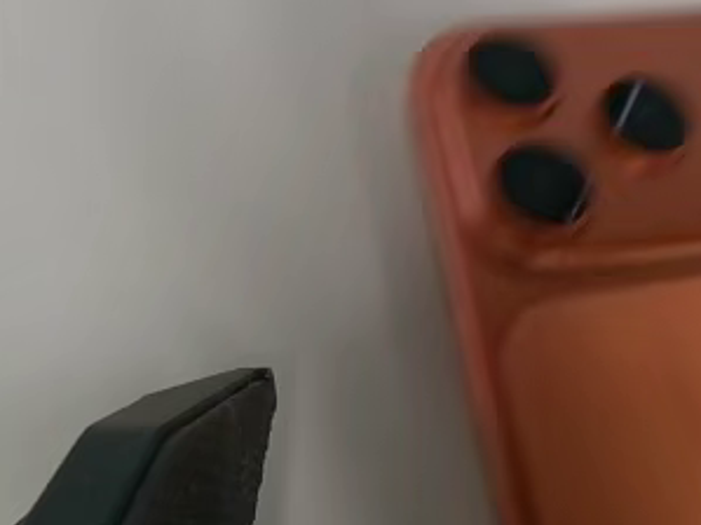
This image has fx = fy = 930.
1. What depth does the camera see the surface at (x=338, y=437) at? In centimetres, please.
About 11.4 centimetres
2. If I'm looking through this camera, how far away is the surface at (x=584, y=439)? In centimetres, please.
About 10.2 centimetres
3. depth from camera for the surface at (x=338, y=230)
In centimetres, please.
About 12.7 centimetres
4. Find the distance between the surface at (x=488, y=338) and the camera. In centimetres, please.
About 10.8 centimetres
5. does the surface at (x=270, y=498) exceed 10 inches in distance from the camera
No
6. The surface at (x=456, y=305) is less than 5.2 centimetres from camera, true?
No
